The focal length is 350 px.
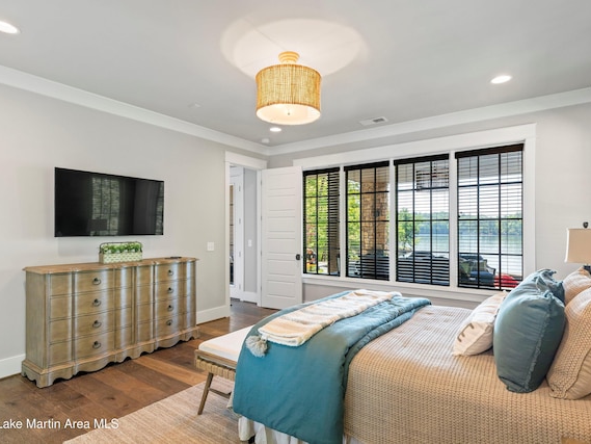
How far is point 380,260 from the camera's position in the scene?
4785 millimetres

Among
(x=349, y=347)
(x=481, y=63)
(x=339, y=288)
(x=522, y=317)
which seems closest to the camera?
(x=522, y=317)

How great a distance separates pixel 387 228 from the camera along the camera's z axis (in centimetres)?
472

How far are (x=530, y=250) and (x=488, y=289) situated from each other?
61 cm

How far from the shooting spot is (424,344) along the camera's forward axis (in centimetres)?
199

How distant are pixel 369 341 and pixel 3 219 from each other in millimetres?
3198

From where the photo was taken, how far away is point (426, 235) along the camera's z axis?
445 centimetres

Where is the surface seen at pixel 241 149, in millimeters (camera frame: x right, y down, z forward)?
(-839, -1124, 5398)

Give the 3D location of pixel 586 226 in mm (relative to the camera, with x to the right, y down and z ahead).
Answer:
(2802, 40, 3455)

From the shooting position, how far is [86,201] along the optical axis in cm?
343

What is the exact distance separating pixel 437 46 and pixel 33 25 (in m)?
2.86

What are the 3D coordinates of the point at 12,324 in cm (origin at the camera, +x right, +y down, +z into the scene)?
(-252, 92, 306)

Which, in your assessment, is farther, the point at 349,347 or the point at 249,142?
the point at 249,142

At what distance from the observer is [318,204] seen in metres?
5.40

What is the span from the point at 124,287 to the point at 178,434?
171cm

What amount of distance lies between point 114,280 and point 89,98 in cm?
188

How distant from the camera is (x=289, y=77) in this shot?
2334 millimetres

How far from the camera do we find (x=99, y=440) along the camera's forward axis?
2147mm

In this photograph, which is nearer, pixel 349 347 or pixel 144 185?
pixel 349 347

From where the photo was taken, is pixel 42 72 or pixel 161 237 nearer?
pixel 42 72

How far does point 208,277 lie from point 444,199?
326cm

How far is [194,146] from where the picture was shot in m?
4.70

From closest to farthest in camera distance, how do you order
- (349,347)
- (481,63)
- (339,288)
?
(349,347)
(481,63)
(339,288)
